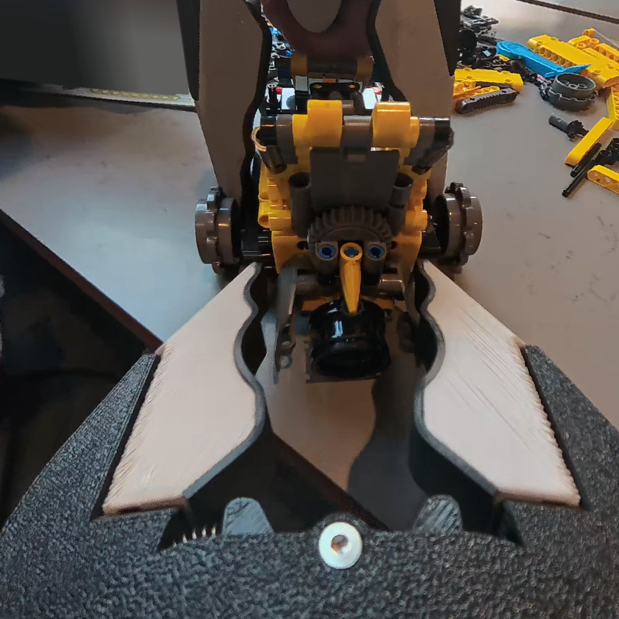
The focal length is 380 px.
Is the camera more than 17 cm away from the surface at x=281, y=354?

No.

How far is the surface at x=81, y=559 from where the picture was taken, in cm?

5.7 cm from the camera.

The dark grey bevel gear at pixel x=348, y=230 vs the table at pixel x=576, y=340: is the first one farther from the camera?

No.

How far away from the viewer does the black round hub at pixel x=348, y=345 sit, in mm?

About 118 mm from the camera.

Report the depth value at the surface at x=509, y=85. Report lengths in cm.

The camera is 29.4 cm from the surface at x=509, y=85.

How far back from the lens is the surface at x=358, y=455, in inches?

Looks like 5.5 in.

